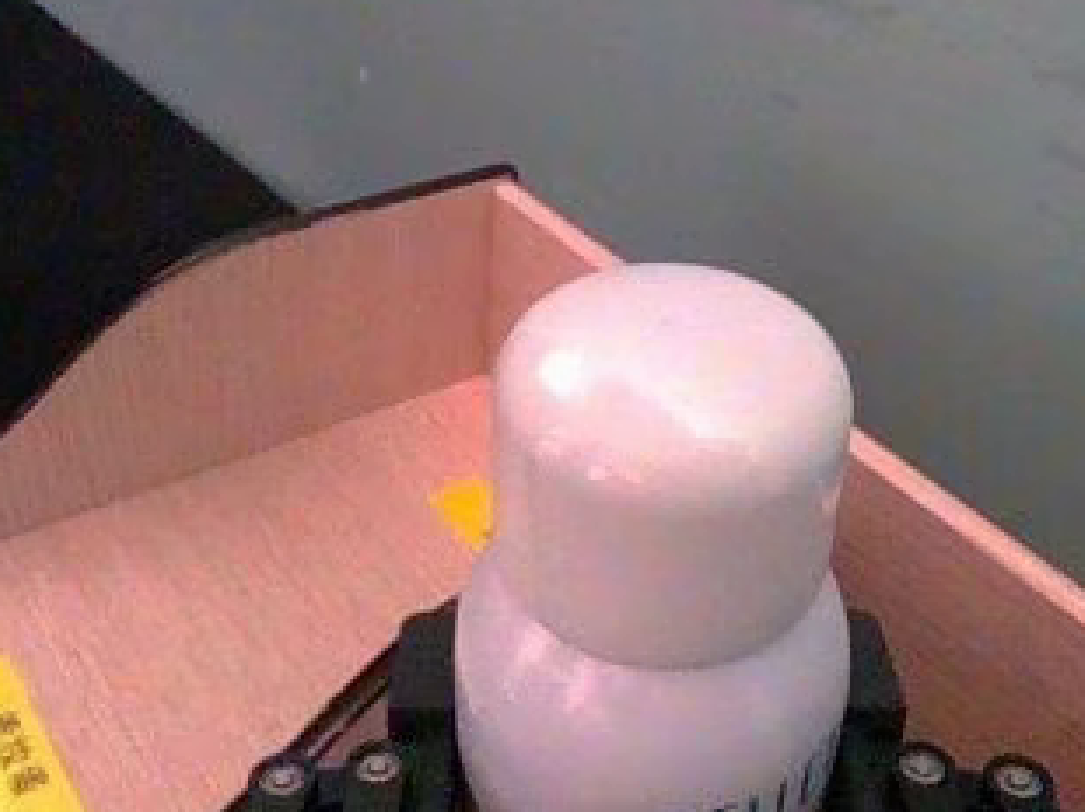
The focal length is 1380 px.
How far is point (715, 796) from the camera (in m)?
0.130
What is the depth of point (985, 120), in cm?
31.0
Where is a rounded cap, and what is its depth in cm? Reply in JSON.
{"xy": [673, 404], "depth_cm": 12.1}
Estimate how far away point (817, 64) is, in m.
0.344
